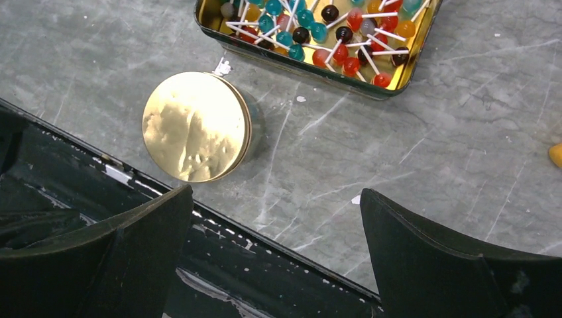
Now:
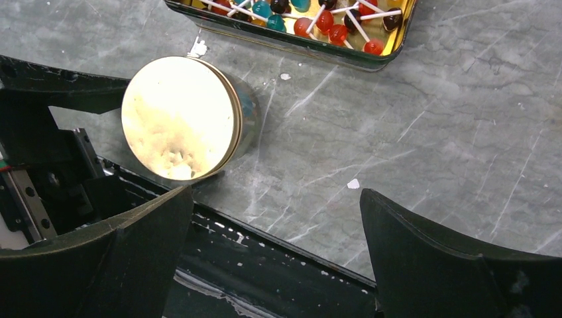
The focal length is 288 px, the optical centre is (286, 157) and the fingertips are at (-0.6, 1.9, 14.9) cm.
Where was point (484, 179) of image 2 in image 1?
[474, 202]
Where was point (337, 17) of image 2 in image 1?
[351, 50]
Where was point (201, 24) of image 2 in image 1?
[227, 46]
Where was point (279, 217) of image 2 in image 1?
[286, 227]
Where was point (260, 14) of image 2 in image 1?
[283, 43]
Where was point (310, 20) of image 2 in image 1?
[328, 52]
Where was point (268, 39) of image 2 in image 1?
[287, 65]
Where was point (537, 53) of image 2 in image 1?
[523, 94]
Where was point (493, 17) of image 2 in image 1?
[487, 60]
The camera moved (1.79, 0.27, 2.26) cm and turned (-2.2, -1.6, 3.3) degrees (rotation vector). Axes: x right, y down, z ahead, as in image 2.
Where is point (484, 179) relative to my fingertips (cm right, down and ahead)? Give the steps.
In image 1: (474, 202)
Lens distortion: small
Corrected for the turn = (474, 202) rotated by (2.2, 1.6, -3.3) degrees = (487, 180)
Parallax in x = 487 - 484 = 3 px, too small to triangulate
Depth by eye: about 22.6 cm
Right of the camera: about 15.7 cm
Down from the camera: about 1.7 cm
Offset = (right, down, depth) - fingertips = (15.7, 1.7, 22.6) - (-0.6, 1.9, 14.9) = (16.3, -0.2, 7.7) cm
Would closing now pinch that exact spot? no
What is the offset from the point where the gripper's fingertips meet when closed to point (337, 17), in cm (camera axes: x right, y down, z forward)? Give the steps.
In image 1: (351, 50)
Lens distortion: small
Corrected for the turn = (351, 50) rotated by (2.2, 1.6, -3.3) degrees = (354, 33)
Parallax in x = 354 - 337 = 17 px
Pixels from centre = 354 - 286 = 68 px
Depth = (focal length * move right - pixels from centre * move ahead) / parallax = (288 * 1.79 - 68 * 2.26) / 17 = (515.52 - 153.68) / 17 = 361.84 / 17 = 21.3 cm
Right of the camera = (x - centre x) * depth / focal length = (337 - 286) * 21.3 / 288 = 3.8 cm
Down from the camera = (y - centre y) * depth / focal length = (17 - 157) * 21.3 / 288 = -10.4 cm
Offset = (right, down, depth) - fingertips = (3.8, -10.4, 21.3) - (-0.6, 1.9, 14.9) = (4.4, -12.3, 6.4) cm
Would closing now pinch that exact spot? no
